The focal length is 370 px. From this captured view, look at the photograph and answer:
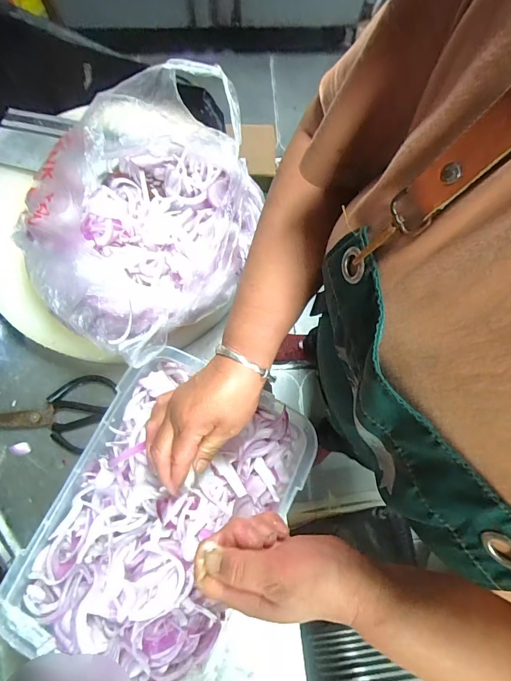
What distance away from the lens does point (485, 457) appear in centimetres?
19.1

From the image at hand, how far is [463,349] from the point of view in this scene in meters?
0.19

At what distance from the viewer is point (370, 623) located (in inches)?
10.14

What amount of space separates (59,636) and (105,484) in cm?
14.7

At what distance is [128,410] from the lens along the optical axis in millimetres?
455

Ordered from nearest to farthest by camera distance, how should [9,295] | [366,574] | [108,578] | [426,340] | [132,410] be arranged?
1. [426,340]
2. [366,574]
3. [108,578]
4. [132,410]
5. [9,295]

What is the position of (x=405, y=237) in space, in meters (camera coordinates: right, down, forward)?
(0.080, -0.055, 0.199)

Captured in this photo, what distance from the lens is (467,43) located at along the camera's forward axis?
0.541 feet

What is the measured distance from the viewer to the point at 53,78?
33.13 inches

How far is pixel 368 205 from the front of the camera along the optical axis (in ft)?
0.75

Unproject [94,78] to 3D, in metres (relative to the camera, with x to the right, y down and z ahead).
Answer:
(-0.362, -0.588, 0.838)

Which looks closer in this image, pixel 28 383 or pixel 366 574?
pixel 366 574

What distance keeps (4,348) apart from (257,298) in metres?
0.46

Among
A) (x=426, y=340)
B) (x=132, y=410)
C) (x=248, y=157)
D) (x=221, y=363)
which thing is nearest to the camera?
(x=426, y=340)

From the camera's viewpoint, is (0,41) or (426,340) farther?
(0,41)

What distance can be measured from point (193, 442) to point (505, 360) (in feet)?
0.81

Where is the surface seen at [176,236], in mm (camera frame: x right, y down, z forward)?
(-113, -148, 533)

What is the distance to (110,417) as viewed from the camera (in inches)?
17.58

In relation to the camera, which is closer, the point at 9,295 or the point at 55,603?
the point at 55,603

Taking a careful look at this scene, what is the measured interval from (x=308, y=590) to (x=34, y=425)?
1.509ft

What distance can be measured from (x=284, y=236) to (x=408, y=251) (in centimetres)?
14.9

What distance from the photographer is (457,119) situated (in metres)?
0.17

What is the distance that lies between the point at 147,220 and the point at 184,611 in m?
0.48
